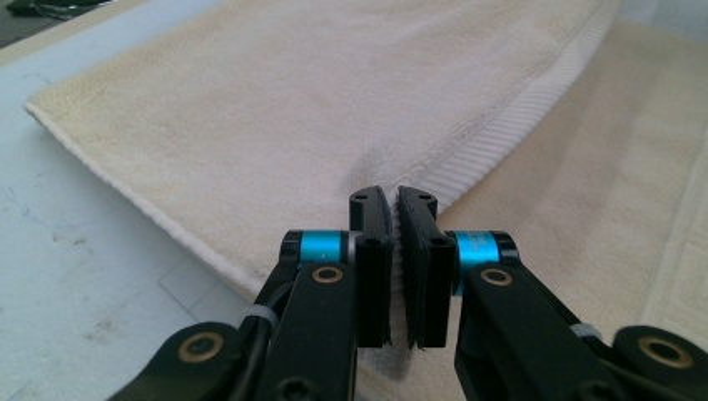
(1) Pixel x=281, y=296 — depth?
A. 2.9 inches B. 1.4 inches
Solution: A
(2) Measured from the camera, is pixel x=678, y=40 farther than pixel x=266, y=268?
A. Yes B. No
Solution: A
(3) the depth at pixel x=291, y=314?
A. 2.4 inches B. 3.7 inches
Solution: A
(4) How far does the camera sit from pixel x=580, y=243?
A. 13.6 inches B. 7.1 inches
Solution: B
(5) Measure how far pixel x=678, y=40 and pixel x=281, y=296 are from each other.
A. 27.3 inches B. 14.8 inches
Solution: B
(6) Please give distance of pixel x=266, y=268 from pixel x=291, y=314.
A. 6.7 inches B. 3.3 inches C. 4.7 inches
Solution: C
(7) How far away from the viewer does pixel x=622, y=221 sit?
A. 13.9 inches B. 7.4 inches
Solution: B
